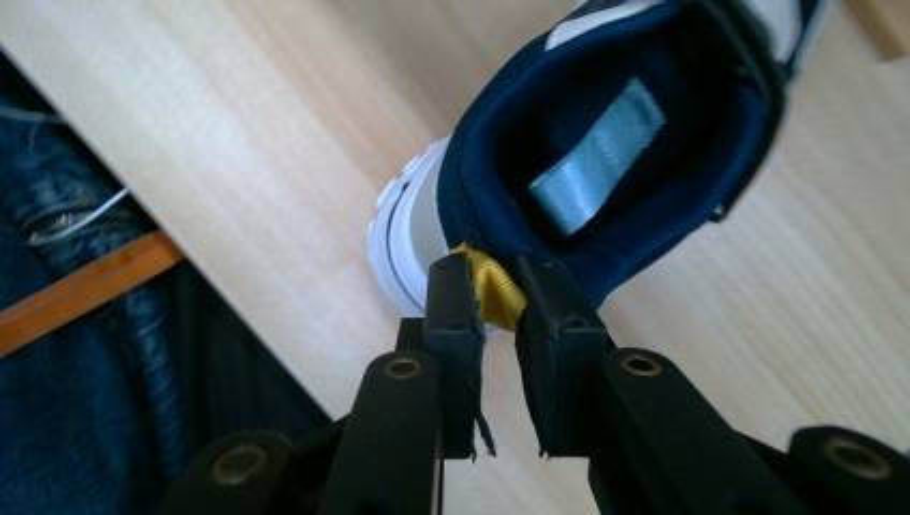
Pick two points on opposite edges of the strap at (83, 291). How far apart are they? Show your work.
Actual size ≈ 1.8 cm
Opposite edges: (74, 274), (93, 308)
Size in pixels = √((93 - 74)² + (308 - 274)²) = 39 px
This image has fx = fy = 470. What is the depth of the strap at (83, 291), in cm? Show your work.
Distance = focal length · actual size / size in pixels = 470 · 1.8 / 39 = 21.7 cm
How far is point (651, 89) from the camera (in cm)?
10.5
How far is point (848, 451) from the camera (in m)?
0.055
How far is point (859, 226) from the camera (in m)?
0.225
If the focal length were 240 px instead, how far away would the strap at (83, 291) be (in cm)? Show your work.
Distance = focal length · actual size / size in pixels = 240 · 1.8 / 39 = 11.1 cm
